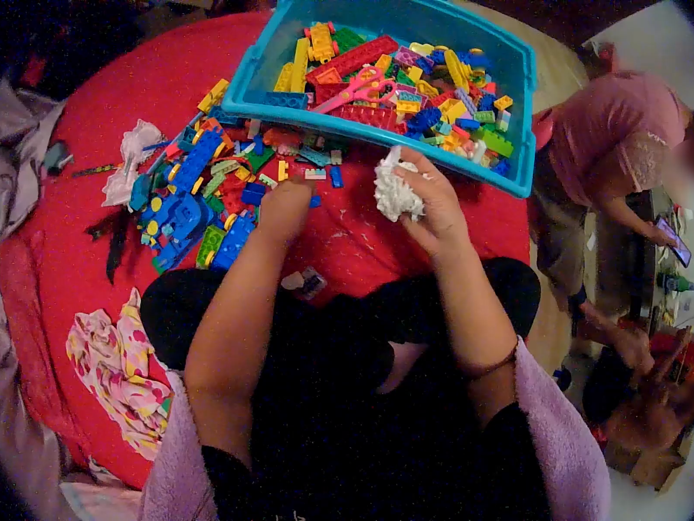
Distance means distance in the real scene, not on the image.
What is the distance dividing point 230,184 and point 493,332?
0.42 meters

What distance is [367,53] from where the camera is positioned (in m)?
0.33

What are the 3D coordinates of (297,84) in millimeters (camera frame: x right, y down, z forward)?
(-81, -274, 346)

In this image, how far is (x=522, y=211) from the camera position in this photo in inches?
17.36

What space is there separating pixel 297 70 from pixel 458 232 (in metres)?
0.35

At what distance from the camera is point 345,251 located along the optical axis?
0.42 meters

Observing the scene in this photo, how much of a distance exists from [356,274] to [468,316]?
202mm

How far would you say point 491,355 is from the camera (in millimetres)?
279

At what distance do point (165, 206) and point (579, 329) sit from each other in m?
1.83

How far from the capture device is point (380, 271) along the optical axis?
435 millimetres

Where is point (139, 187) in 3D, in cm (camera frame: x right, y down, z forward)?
(-36.4, -13.1, 35.1)

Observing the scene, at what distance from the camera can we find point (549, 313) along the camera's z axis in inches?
45.60

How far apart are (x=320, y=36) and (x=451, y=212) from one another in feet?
1.30

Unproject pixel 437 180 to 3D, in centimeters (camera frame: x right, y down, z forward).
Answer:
(9.4, -8.5, 26.3)

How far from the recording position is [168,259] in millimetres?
371

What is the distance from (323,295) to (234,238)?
17.3 cm

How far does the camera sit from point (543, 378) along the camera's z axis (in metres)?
0.21

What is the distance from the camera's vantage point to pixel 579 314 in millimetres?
1065
